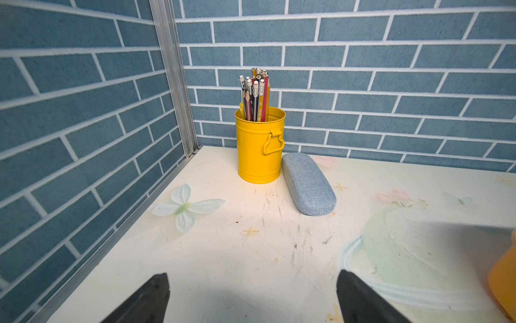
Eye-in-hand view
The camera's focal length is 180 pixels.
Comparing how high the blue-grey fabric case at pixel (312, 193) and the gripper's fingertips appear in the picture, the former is higher.
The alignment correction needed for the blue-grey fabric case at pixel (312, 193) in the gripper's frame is 9 centimeters to the right and 7 centimeters down.
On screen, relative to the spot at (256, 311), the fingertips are higher.
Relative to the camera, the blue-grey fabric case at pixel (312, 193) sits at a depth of 28 centimeters.
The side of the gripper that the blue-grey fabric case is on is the right.
